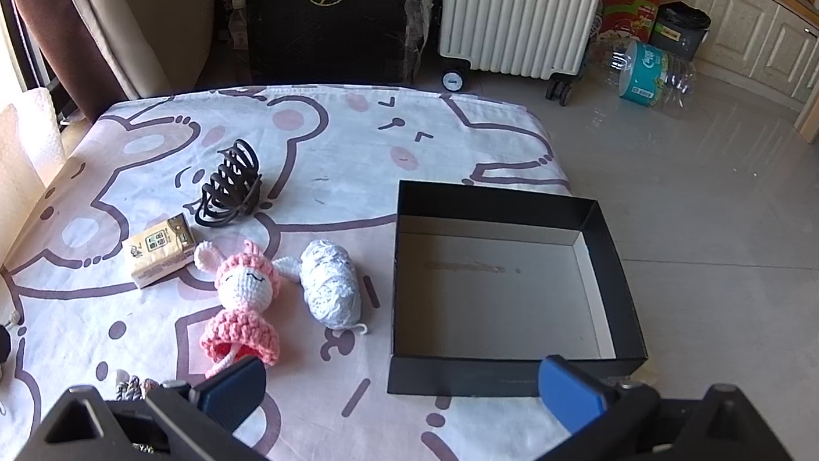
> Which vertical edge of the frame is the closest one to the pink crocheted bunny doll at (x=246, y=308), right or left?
left
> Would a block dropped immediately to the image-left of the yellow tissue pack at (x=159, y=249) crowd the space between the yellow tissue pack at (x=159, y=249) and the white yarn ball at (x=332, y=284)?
no
